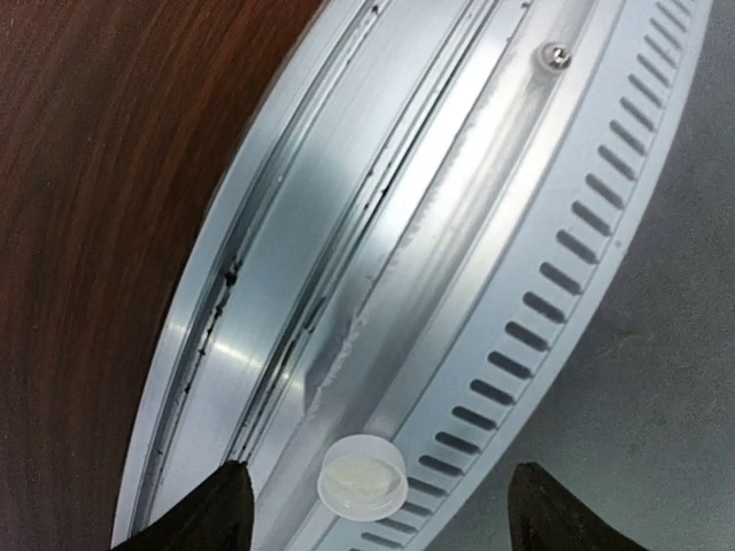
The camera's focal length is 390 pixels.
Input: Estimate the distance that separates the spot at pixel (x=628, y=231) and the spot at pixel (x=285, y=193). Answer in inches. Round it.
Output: 5 in
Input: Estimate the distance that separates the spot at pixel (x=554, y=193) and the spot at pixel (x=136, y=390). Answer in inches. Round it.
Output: 7 in
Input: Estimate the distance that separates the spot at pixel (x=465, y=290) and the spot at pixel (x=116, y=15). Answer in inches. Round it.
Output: 7 in
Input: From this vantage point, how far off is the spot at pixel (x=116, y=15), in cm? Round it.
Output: 10 cm
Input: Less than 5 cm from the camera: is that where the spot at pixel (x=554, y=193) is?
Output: no
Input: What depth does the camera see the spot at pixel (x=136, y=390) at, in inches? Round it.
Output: 5 in
